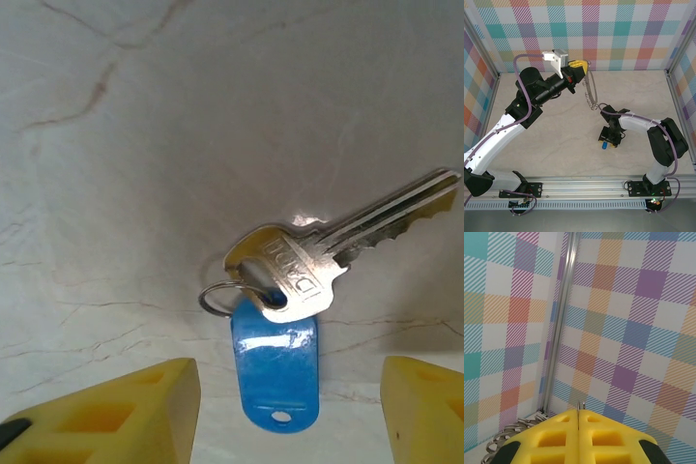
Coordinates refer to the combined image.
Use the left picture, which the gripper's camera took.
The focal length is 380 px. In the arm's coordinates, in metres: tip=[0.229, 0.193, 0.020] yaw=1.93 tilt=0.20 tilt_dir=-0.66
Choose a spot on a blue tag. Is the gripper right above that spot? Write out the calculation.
Blue tag: pixel (273, 358)
Spot straight below the gripper: (291, 359)
Offset right in the picture ≈ -0.005 m
Offset up in the picture ≈ 0.000 m
Picture right, in the arm's axes = (cos(yaw), sin(yaw)) = (cos(1.93), sin(1.93)) = (-0.352, 0.936)
Picture up, in the arm's axes = (-sin(yaw), cos(yaw)) = (-0.936, -0.352)
Move = offset right × picture right + offset up × picture up = -0.005 × (-0.352, 0.936) + 0.000 × (-0.936, -0.352) = (0.002, -0.005) m
New position = tip + move = (0.229, 0.193) + (0.002, -0.005) = (0.231, 0.188) m
Distance to move = √(0.002² + (-0.005)²) = 0.005 m
Lined up (within 0.02 m)? 0.005 < 0.02, so yes
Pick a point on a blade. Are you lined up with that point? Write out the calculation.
Blade: pixel (394, 208)
Spot straight below the gripper: (291, 359)
Offset right in the picture ≈ 0.019 m
Offset up in the picture ≈ 0.043 m
Picture right, in the arm's axes = (cos(yaw), sin(yaw)) = (cos(1.93), sin(1.93)) = (-0.352, 0.936)
Picture up, in the arm's axes = (-sin(yaw), cos(yaw)) = (-0.936, -0.352)
Move = offset right × picture right + offset up × picture up = 0.019 × (-0.352, 0.936) + 0.043 × (-0.936, -0.352) = (-0.047, 0.003) m
New position = tip + move = (0.229, 0.193) + (-0.047, 0.003) = (0.182, 0.196) m
Distance to move = √((-0.047)² + 0.003²) = 0.047 m
Lined up (within 0.02 m)? 0.047 ≥ 0.02, so no
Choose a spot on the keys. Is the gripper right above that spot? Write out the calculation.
Keys: pixel (285, 271)
Spot straight below the gripper: (291, 359)
Offset right in the picture ≈ -0.002 m
Offset up in the picture ≈ 0.026 m
Picture right, in the arm's axes = (cos(yaw), sin(yaw)) = (cos(1.93), sin(1.93)) = (-0.352, 0.936)
Picture up, in the arm's axes = (-sin(yaw), cos(yaw)) = (-0.936, -0.352)
Move = offset right × picture right + offset up × picture up = -0.002 × (-0.352, 0.936) + 0.026 × (-0.936, -0.352) = (-0.024, -0.011) m
New position = tip + move = (0.229, 0.193) + (-0.024, -0.011) = (0.205, 0.182) m
Distance to move = √((-0.024)² + (-0.011)²) = 0.026 m
Lined up (within 0.02 m)? 0.026 ≥ 0.02, so no
